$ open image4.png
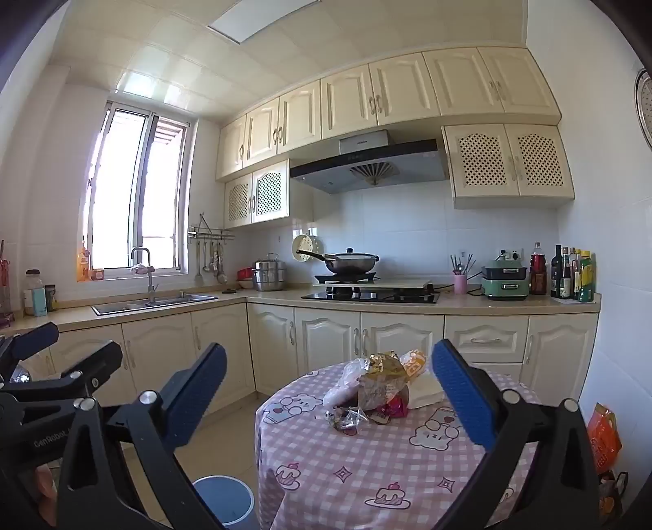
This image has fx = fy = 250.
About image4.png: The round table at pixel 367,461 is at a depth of 0.9ft.
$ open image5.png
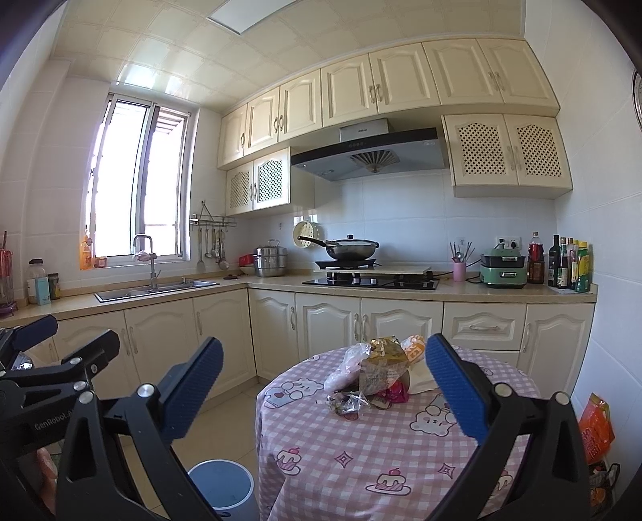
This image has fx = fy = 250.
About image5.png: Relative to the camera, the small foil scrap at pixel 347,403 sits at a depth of 1.3ft.
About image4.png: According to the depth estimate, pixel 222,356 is 0.3ft from the camera.
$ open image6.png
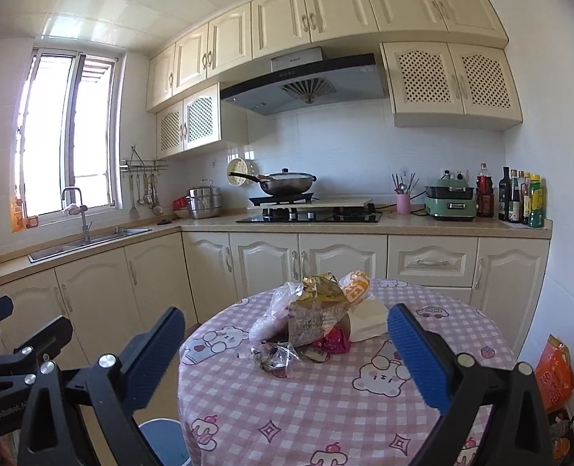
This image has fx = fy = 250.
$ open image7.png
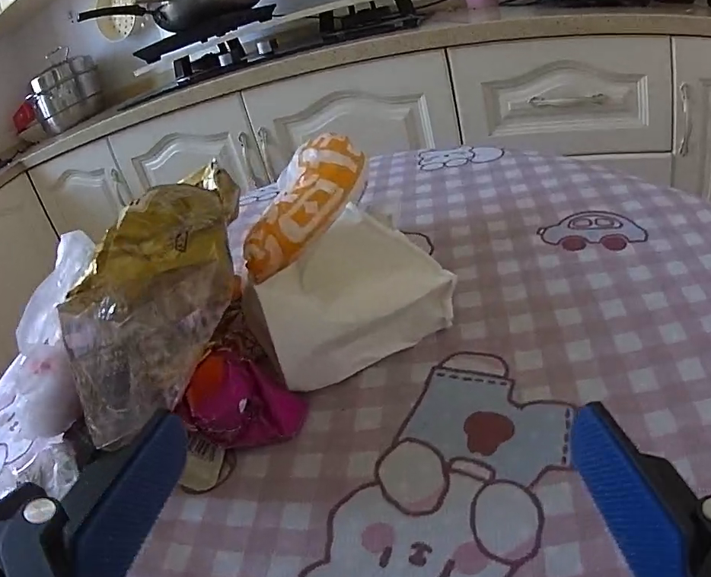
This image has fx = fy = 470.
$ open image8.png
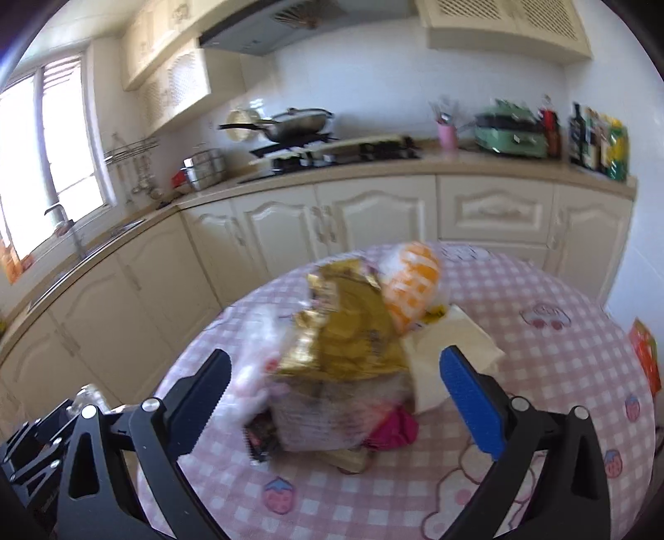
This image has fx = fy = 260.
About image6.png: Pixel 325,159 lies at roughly 5.2ft from the camera.
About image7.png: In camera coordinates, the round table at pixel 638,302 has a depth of 0.7ft.
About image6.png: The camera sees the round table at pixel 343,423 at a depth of 0.7ft.
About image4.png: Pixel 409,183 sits 5.2ft from the camera.
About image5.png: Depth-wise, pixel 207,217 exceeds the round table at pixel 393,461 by 5.5ft.
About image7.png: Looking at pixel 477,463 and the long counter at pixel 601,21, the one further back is the long counter at pixel 601,21.
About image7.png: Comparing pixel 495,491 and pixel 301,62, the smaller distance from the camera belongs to pixel 495,491.
